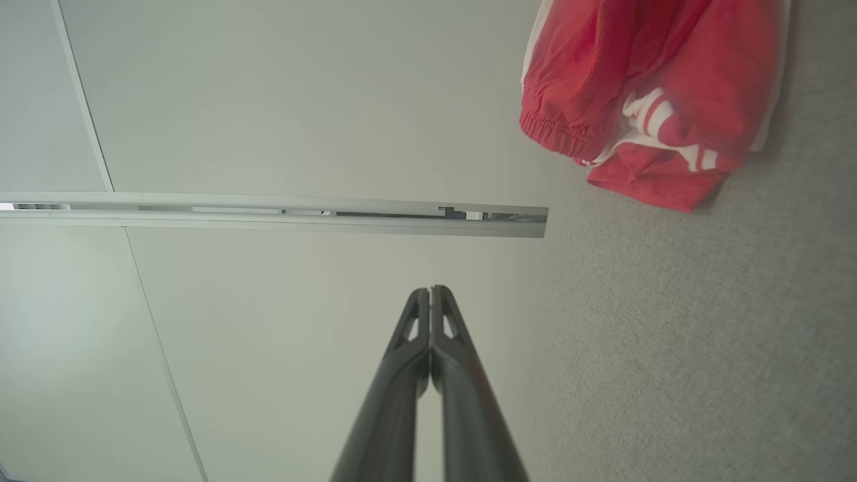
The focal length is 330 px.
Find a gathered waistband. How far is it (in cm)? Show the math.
Position in the image: (556, 127)
Opposite edges: (522, 112), (602, 149)
Span in pixels = √((602 - 522)² + (149 - 112)²) = 88 px
Actual span ≈ 5.9 cm
Depth = focal length · actual span / span in pixels = 330 · 5.9 / 88 = 22.1 cm
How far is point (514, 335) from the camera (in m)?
0.804
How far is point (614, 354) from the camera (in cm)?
23.5
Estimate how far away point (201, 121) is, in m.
0.659
